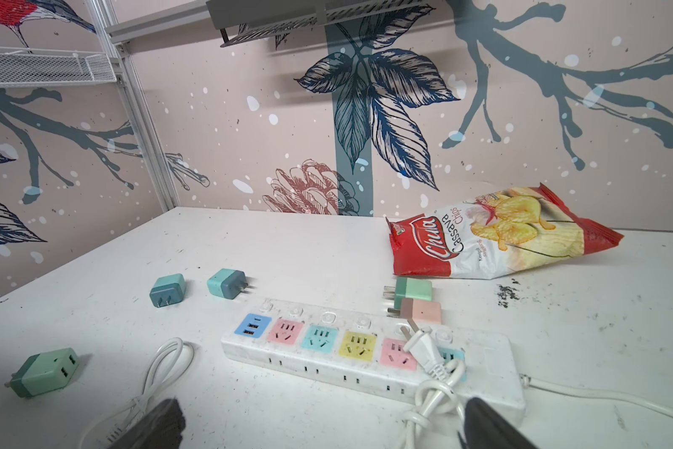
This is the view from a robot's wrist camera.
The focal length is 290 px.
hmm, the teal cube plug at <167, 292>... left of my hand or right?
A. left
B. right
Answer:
A
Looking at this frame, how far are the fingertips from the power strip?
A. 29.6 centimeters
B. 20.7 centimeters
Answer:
B
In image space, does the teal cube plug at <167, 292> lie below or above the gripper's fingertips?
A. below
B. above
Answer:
B
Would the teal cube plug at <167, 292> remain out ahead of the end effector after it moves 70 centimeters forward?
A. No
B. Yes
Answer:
A
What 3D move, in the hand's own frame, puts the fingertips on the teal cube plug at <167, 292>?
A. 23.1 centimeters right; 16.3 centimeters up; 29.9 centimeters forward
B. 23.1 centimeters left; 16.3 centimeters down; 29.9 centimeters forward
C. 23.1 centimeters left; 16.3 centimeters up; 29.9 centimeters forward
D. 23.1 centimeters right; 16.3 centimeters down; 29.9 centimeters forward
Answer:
B
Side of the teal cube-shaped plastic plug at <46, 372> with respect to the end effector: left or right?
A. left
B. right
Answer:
A
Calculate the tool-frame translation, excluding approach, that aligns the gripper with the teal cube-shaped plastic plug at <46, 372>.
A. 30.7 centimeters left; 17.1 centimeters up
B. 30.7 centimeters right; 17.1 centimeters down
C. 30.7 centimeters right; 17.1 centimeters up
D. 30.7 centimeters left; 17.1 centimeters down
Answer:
D
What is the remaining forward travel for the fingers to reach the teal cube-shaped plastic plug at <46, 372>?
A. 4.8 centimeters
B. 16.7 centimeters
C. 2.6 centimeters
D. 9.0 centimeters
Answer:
B
